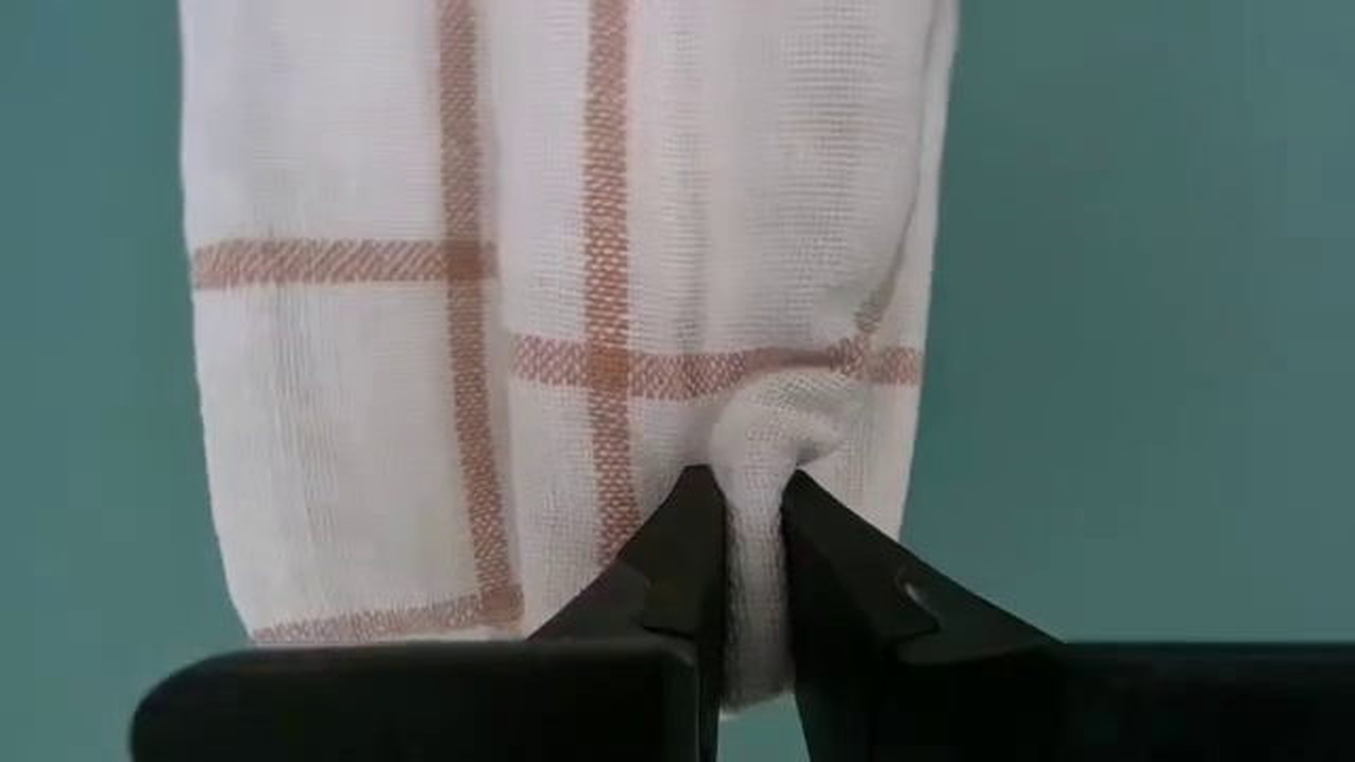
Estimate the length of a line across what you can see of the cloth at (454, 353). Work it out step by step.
Actual span ~ 12.8 cm
Opposite edges: (197, 353), (922, 353)
Span in pixels = 922 - 197 = 725 px
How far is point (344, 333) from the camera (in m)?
0.123
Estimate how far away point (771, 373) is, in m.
0.106
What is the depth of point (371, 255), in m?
0.123
